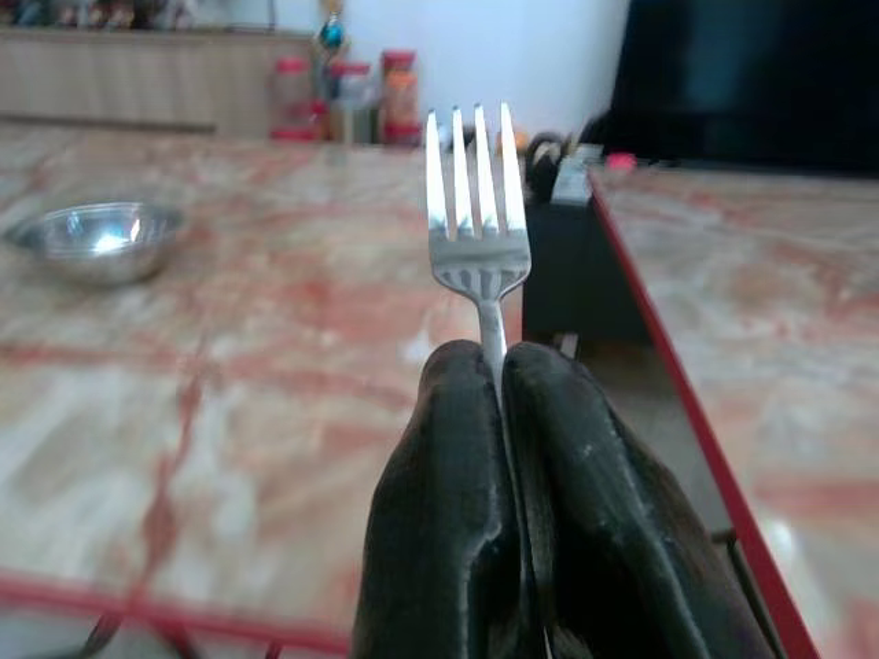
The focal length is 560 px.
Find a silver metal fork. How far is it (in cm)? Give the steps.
Pixel: (481, 261)
Endpoints: (432, 260), (527, 248)
Size in the image = √((527 − 432)² + (260 − 248)²) = 96 px
Actual size ≈ 2.2 cm
Distance = focal length × actual size ÷ size in the image = 560 × 2.2 ÷ 96 = 12.8 cm
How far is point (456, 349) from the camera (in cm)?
9.2
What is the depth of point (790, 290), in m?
0.482
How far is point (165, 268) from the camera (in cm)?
46.6
